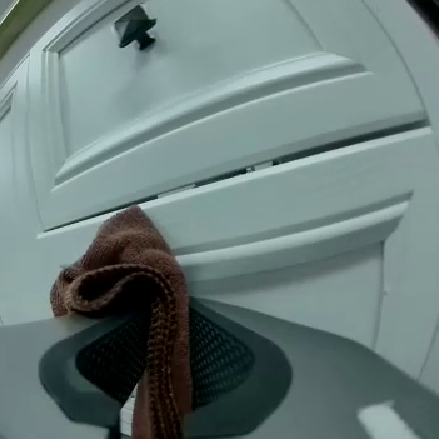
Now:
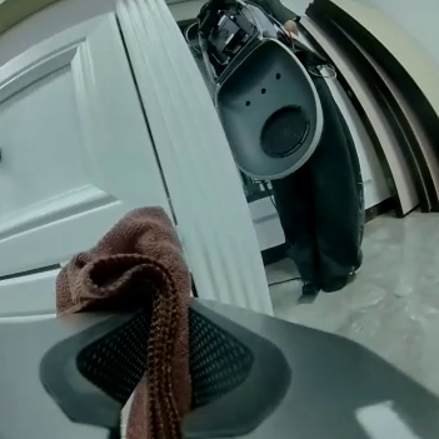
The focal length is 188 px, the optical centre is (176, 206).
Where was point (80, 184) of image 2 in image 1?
[302, 55]
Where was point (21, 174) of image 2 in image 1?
[193, 51]
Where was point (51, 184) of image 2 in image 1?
[252, 55]
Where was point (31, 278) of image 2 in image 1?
[222, 187]
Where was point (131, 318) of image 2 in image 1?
on the gripper
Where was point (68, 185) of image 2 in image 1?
[282, 56]
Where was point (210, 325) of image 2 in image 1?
on the gripper
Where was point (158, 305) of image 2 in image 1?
on the gripper
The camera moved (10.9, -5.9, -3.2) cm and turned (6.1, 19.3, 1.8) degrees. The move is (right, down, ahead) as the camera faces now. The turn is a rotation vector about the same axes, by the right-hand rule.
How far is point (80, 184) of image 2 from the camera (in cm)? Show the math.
Match in image 1: (302, 55)
Lens distortion: too large to triangulate
Estimated depth ≈ 13.4 cm
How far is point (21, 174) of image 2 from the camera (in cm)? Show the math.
Match in image 1: (193, 51)
Lens distortion: too large to triangulate
Estimated depth ≈ 13.9 cm
